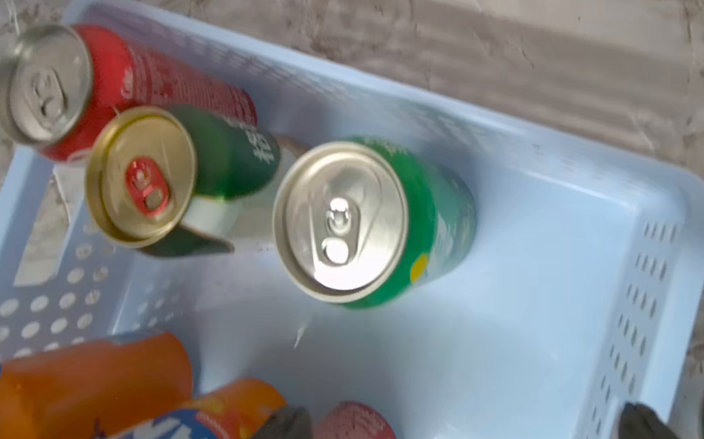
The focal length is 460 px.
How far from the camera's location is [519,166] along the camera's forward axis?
253 millimetres

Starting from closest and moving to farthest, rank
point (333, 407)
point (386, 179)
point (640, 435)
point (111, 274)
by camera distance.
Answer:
point (640, 435) < point (386, 179) < point (333, 407) < point (111, 274)

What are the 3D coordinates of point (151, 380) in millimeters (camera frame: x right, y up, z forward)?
(-110, -85, 315)

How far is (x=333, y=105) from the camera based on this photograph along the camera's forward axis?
30.0 cm

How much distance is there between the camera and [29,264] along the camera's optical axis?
415 millimetres

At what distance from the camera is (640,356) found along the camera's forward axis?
171 mm

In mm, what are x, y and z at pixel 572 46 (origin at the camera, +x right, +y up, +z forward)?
(129, 95, 243)

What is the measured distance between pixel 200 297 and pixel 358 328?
11.4cm

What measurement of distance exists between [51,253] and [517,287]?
343mm

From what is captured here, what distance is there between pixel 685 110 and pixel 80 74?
0.301 meters

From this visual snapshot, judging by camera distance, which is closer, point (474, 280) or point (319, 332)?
point (474, 280)

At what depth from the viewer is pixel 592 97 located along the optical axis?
9.38 inches

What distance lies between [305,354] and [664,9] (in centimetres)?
29.1

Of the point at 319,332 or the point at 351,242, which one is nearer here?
the point at 351,242

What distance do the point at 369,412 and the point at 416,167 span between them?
159mm

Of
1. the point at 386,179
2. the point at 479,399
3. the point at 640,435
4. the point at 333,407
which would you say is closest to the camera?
the point at 640,435

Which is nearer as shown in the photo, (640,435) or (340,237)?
(640,435)

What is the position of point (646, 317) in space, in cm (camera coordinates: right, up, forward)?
(12.1, -3.9, 17.2)

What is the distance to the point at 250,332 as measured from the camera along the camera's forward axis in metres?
0.330

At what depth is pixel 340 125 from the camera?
305mm

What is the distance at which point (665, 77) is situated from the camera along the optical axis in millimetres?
221

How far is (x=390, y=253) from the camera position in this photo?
0.171 meters

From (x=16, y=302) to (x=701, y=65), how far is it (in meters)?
0.405
